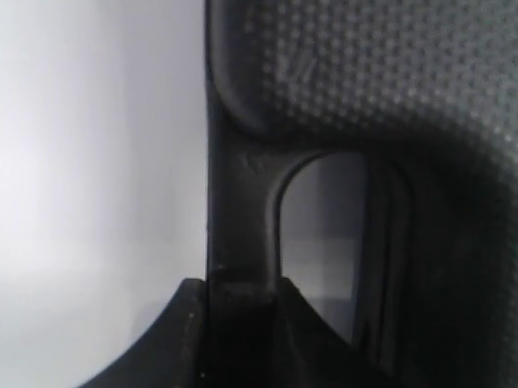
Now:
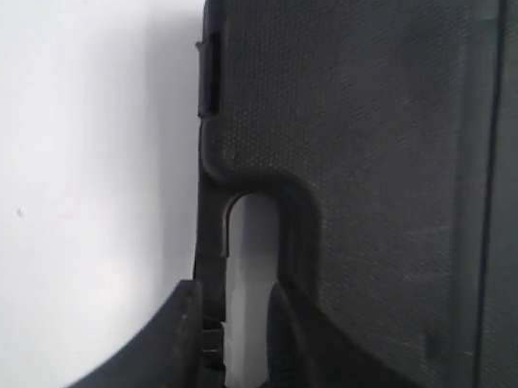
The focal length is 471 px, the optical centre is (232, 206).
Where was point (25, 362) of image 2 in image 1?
out of view
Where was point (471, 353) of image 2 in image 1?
out of view
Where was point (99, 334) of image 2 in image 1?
out of view
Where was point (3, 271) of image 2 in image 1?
out of view
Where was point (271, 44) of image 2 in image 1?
out of view
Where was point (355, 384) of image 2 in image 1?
on the gripper
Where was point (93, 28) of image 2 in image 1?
out of view
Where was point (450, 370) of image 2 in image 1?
out of view
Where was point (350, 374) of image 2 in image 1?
on the gripper
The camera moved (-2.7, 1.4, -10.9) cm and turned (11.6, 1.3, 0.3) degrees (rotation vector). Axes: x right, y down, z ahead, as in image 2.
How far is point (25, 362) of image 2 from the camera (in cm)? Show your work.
Match in image 1: out of view, so can't triangulate
Estimated depth ≈ 24.7 cm
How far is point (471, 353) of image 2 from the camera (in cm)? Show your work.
Match in image 1: out of view, so can't triangulate
Estimated depth ≈ 19.2 cm
